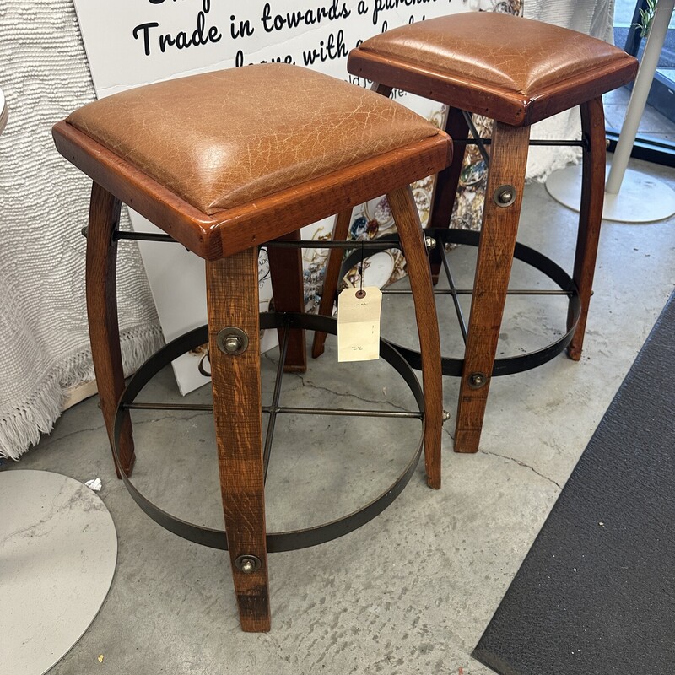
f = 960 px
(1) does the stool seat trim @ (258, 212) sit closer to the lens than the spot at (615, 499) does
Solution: Yep
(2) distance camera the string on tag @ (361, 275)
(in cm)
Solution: 134
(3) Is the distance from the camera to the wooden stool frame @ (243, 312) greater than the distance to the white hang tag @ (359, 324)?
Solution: Nope
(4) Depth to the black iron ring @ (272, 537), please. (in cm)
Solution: 131
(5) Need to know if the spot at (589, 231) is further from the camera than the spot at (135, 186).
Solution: Yep
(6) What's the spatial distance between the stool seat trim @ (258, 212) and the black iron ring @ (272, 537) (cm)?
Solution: 48
